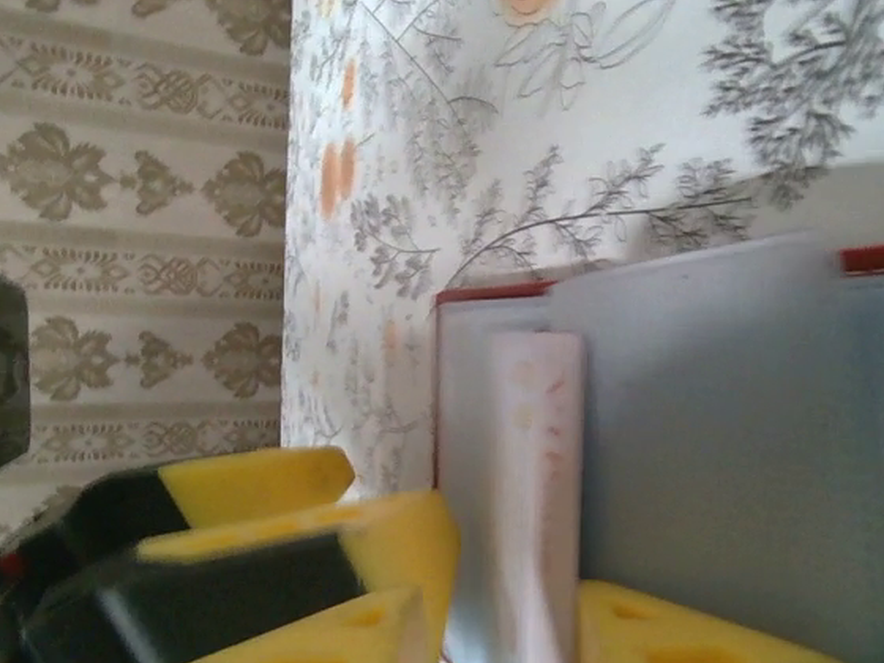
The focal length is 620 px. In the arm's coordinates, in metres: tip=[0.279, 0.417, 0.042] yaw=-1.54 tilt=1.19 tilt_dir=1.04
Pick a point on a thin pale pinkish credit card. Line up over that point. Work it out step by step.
Thin pale pinkish credit card: pixel (534, 502)
Where the gripper would land: (534, 606)
Gap right in the picture ≈ 0.000 m
Gap up in the picture ≈ 0.016 m
Picture right, in the arm's axes = (cos(yaw), sin(yaw)) = (cos(-1.54), sin(-1.54)) = (0.031, -1.000)
Picture up, in the arm's axes = (-sin(yaw), cos(yaw)) = (1.000, 0.031)
Move = gap right · picture right + gap up · picture up = 0.000 · (0.031, -1.000) + 0.016 · (1.000, 0.031) = (0.016, 0.000) m
New position = tip + move = (0.279, 0.417) + (0.016, 0.000) = (0.295, 0.417) m
Distance to move = √(0.016² + 0.000²) = 0.016 m
Lined up before the move (within 0.02 m)? 0.016 < 0.02, so yes
